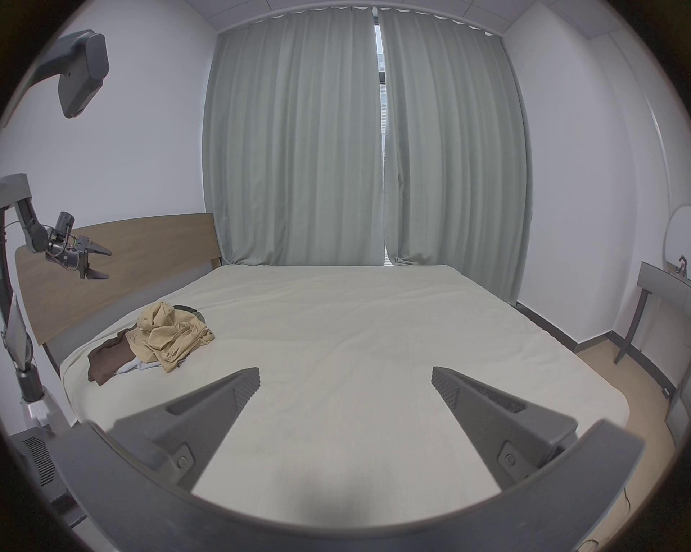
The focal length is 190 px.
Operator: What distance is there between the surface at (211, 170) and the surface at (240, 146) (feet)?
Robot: 1 ft
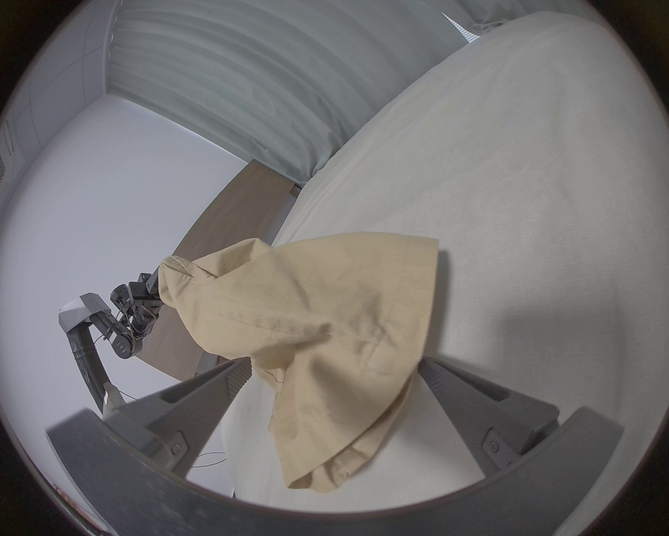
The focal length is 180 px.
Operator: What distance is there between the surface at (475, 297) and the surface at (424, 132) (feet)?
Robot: 1 ft
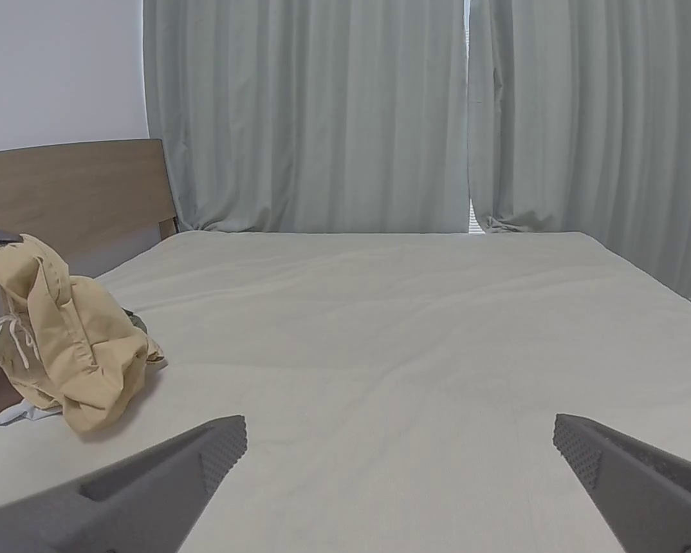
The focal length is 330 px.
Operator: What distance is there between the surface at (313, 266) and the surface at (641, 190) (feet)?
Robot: 5 ft
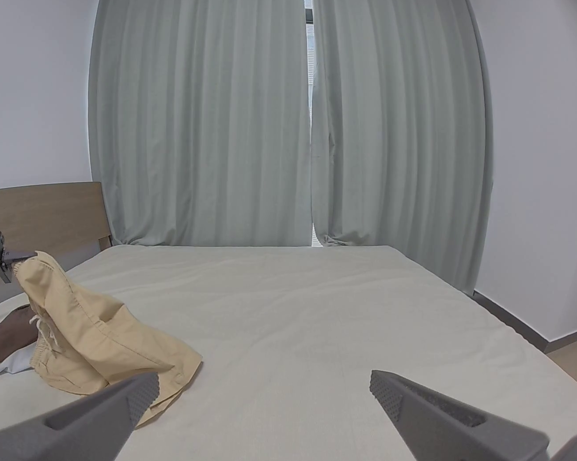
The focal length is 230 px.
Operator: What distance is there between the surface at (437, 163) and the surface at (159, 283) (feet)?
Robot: 6 ft
